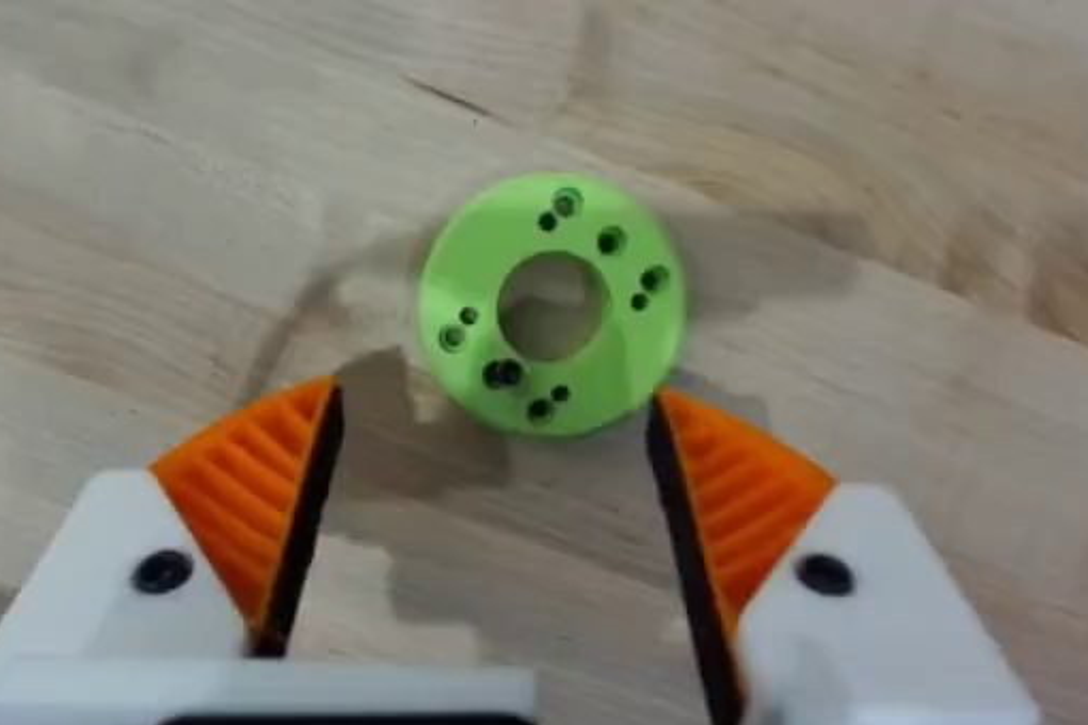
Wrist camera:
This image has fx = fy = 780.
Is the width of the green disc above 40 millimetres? yes
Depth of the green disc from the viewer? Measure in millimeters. 254 millimetres
